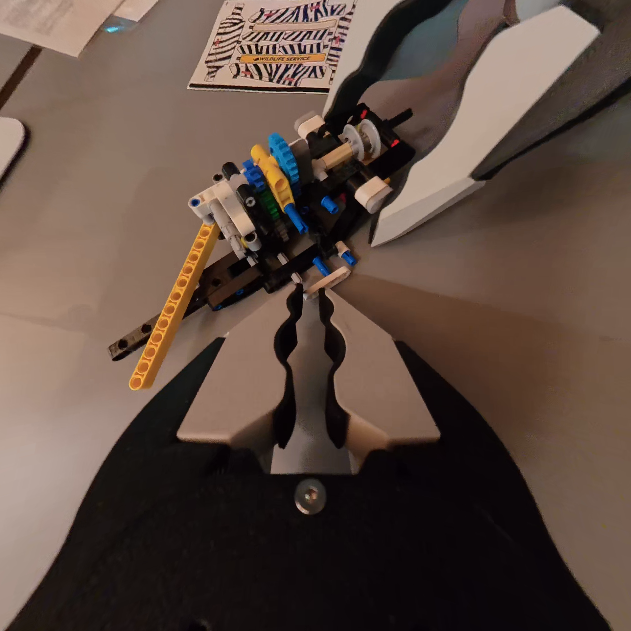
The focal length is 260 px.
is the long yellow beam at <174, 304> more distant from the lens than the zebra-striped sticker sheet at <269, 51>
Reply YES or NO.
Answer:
NO.
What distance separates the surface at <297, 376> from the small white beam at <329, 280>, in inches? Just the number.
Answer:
2.3
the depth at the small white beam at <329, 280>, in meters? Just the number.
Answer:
0.155
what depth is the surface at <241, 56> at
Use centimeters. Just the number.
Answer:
22.4
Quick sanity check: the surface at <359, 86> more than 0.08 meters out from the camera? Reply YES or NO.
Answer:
YES.
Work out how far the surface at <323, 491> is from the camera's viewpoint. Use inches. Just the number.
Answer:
2.0
